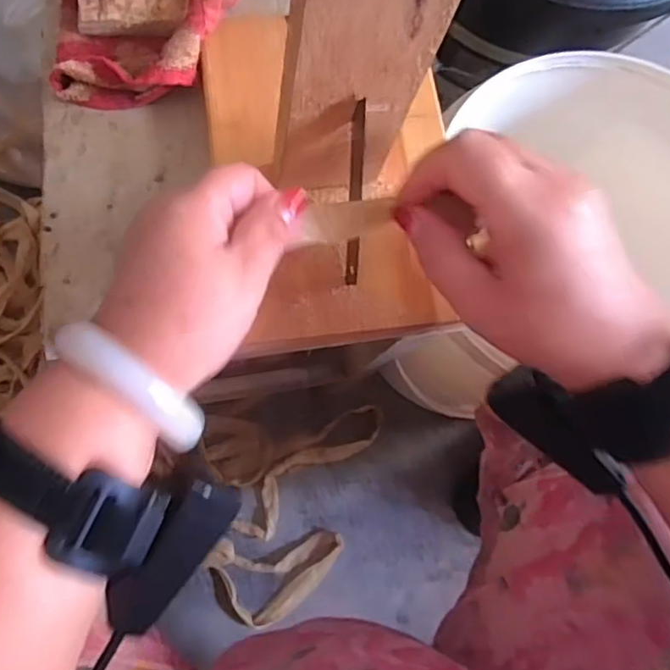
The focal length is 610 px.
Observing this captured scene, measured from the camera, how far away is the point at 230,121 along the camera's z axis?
0.35 metres

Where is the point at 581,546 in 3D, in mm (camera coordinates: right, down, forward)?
(131, 115, 375)

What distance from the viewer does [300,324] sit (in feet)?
1.08

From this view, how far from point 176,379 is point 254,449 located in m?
0.57

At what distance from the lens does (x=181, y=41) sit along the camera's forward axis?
0.34 m

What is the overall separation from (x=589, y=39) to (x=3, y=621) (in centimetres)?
71.7

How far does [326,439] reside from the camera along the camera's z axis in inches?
30.90

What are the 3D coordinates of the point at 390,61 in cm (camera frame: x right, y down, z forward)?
(2.1, -11.2, 24.9)

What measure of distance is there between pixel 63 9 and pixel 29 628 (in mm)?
367

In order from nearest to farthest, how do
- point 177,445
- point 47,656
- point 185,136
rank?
point 47,656, point 177,445, point 185,136

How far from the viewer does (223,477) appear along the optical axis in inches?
30.26

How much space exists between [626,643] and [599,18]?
22.27 inches

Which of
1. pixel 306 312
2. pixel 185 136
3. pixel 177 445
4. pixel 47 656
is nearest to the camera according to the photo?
pixel 47 656

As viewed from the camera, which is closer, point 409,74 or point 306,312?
point 409,74

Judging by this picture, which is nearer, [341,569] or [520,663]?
[520,663]

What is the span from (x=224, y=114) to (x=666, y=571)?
33.8 cm

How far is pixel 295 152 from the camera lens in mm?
305

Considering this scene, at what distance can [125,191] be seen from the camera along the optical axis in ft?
1.17

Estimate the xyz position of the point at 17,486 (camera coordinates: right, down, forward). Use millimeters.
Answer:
(-109, 52, 198)

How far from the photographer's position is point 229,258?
0.24 meters

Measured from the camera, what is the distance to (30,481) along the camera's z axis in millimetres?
199

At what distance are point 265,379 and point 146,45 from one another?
1.124ft

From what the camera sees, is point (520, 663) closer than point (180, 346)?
No
